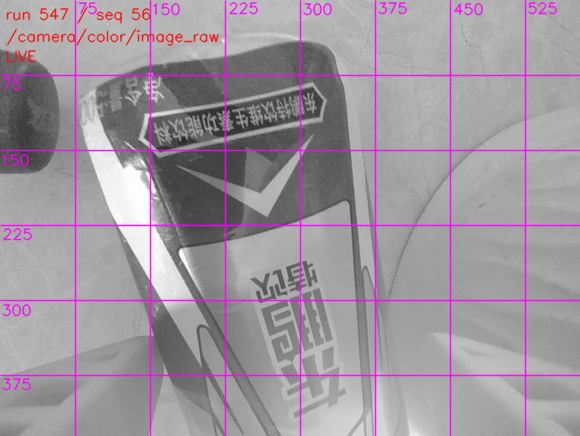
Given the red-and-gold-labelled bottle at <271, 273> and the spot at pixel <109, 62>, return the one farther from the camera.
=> The spot at pixel <109, 62>
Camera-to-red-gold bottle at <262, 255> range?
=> 0.075 meters
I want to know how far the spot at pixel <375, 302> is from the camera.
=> 0.085 meters
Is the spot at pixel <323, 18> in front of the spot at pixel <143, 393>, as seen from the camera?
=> No
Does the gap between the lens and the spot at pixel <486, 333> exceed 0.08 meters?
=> Yes
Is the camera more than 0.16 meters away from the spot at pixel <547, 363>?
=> No
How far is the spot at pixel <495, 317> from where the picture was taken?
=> 0.102 meters
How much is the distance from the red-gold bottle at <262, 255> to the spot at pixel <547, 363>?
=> 0.062 meters
